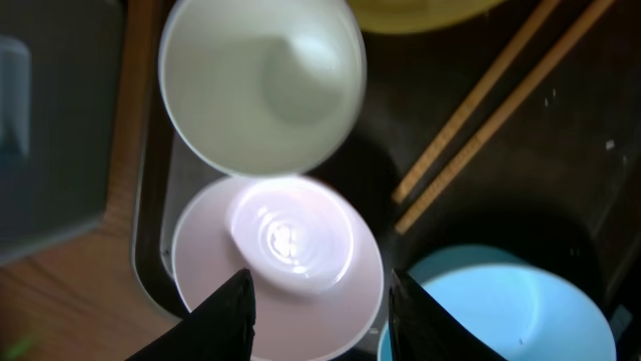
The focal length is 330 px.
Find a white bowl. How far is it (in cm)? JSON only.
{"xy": [261, 59], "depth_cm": 18.8}
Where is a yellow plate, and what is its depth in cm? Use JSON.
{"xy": [388, 16], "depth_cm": 17.6}
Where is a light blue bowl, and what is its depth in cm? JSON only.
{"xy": [522, 309], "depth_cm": 21.1}
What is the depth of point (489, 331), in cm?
21.8
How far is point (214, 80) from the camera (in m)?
0.147
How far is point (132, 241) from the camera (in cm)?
22.9
